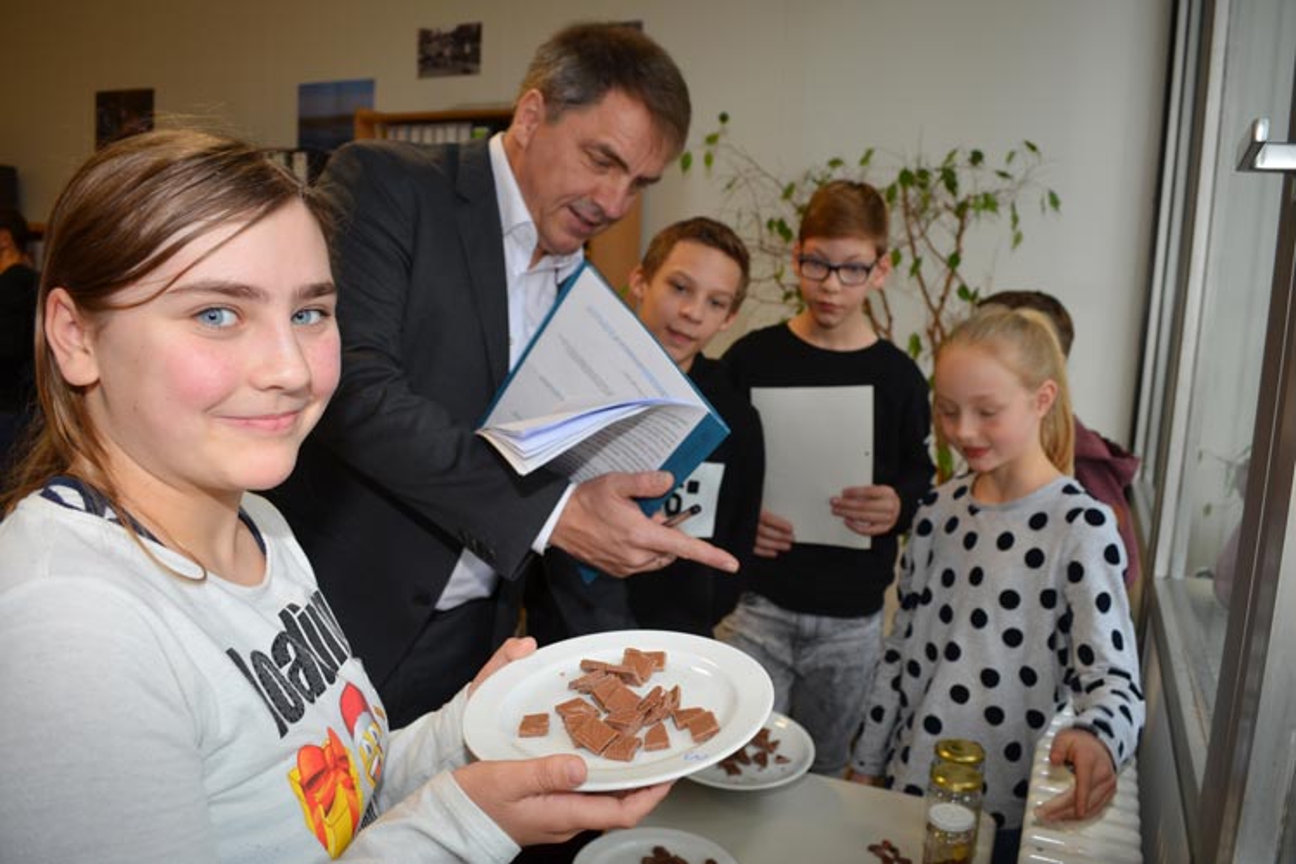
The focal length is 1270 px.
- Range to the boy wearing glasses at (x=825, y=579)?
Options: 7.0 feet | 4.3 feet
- 7.0 feet
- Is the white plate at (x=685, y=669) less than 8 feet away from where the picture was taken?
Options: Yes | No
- Yes
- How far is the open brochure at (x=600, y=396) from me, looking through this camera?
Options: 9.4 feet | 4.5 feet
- 4.5 feet
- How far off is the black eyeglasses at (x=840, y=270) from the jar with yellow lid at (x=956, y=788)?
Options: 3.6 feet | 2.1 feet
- 3.6 feet
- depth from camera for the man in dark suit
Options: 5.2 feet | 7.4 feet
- 5.2 feet
